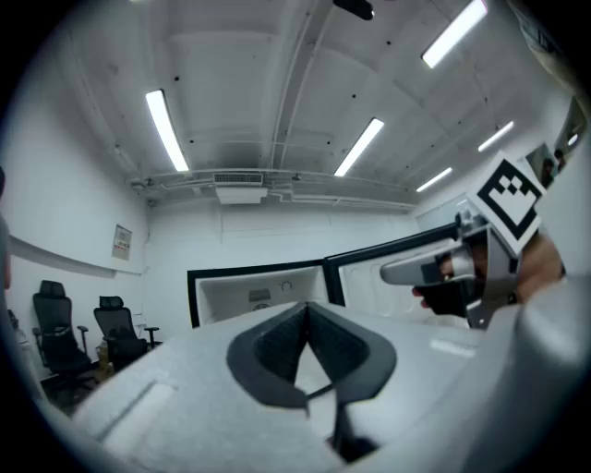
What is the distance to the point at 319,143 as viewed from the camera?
7.855ft

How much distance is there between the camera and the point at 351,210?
3586mm

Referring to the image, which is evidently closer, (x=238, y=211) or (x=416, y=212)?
(x=238, y=211)

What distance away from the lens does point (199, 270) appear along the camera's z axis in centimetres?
32.0

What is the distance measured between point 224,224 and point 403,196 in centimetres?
535.6

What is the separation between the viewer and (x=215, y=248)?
2.440m

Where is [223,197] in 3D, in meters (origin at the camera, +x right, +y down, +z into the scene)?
(-1.439, -0.737, 2.451)

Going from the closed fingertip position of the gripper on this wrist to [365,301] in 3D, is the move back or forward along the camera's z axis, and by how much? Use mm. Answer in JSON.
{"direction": "forward", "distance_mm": 251}

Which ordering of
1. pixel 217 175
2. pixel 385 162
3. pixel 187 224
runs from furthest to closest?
pixel 385 162 → pixel 187 224 → pixel 217 175

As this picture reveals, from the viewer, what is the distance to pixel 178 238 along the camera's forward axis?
2.271m

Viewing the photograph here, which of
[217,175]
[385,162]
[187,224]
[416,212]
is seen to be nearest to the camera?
[217,175]

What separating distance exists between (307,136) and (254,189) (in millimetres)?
1386

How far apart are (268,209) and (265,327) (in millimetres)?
3040

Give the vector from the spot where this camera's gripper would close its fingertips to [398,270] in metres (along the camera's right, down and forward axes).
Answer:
(0.101, -0.015, 0.021)

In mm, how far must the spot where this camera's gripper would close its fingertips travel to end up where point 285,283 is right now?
523

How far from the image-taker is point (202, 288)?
0.333 metres

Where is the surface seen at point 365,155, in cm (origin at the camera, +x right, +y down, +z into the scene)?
(151.0, -181.4, 273.9)

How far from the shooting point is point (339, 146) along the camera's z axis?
2.494m

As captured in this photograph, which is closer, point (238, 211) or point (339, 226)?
point (238, 211)

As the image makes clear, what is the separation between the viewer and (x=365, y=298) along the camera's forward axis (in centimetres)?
36.2

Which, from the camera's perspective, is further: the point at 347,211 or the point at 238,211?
the point at 347,211

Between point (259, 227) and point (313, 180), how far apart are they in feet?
5.219

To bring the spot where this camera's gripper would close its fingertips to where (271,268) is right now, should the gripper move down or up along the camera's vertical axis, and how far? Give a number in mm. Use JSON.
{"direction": "down", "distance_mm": 45}

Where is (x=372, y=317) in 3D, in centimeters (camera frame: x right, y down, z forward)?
(4.8, 5.4, 7.7)

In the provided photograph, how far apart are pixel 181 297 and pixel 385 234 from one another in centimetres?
514.9

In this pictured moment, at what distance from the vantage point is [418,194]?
3846 millimetres

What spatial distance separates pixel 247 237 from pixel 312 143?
224.3 cm
